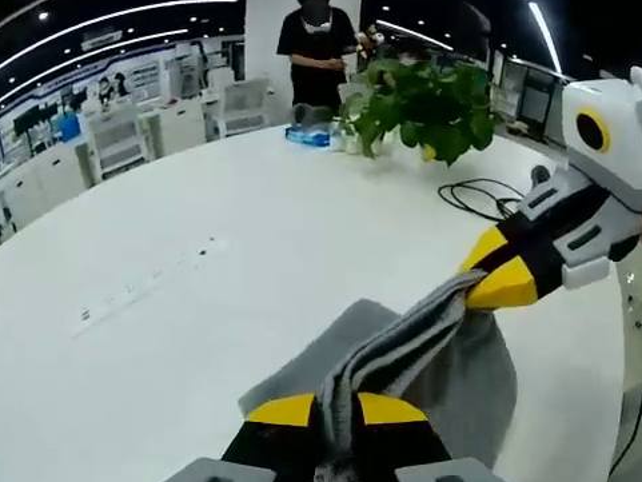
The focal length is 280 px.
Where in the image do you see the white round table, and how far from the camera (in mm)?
(130, 289), 326 mm

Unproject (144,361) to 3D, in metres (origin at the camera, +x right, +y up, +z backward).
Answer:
(-0.192, -0.120, -0.239)

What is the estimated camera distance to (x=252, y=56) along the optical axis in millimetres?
2498

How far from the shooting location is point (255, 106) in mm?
2359

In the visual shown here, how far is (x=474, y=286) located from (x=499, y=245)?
1.32 inches

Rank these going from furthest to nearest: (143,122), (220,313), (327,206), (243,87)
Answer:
(243,87) → (143,122) → (327,206) → (220,313)

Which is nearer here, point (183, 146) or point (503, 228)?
point (503, 228)

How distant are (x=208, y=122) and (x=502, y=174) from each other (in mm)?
2389

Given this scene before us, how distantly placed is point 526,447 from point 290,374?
0.764 ft

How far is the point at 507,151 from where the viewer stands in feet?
3.482

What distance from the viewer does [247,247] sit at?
40.2 centimetres

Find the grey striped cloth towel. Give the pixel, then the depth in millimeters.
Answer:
(403,355), 130 millimeters

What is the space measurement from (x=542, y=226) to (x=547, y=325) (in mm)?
232

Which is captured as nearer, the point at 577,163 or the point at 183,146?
the point at 577,163

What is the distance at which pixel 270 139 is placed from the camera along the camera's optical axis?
0.892 meters

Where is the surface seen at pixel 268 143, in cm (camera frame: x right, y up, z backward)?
(-16.8, 30.8, -85.3)

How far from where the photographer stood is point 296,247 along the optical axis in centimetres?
40.2

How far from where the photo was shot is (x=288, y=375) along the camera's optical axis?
21.3 centimetres

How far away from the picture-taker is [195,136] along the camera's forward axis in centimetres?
227.9
